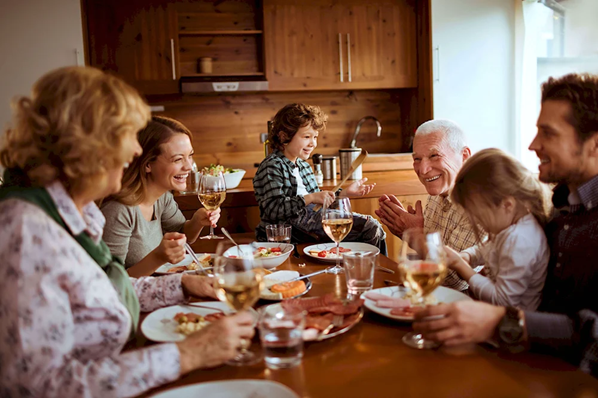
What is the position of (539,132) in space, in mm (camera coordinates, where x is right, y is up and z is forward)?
(603, 167, 1326)

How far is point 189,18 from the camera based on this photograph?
4660 millimetres

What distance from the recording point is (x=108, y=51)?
4.39 metres

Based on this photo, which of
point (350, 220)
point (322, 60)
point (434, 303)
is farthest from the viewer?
point (322, 60)

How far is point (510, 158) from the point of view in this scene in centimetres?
135

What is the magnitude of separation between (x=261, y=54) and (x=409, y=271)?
13.4 feet

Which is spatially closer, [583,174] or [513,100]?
[583,174]

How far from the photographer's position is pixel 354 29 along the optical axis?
474 cm

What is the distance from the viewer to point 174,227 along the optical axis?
2312 mm

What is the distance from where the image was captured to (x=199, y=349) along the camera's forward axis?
3.06 ft

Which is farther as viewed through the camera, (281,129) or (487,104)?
(487,104)

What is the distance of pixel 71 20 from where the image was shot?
416 cm

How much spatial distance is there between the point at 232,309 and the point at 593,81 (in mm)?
986

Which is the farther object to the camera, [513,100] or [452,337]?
[513,100]

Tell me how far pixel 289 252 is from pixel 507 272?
2.22 feet

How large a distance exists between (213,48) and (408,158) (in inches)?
78.5

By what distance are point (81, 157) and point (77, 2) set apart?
12.4ft

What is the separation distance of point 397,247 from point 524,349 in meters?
2.79

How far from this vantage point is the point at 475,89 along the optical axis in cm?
480

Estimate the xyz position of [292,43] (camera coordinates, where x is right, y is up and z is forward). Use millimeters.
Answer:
(-54, 1347, 4594)

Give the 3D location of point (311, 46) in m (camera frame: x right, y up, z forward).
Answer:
(0.11, 1.34, 4.65)

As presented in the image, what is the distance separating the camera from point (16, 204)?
89 cm

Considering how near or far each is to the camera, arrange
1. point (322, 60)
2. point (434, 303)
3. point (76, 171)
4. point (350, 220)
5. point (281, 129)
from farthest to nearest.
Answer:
point (322, 60), point (281, 129), point (350, 220), point (434, 303), point (76, 171)
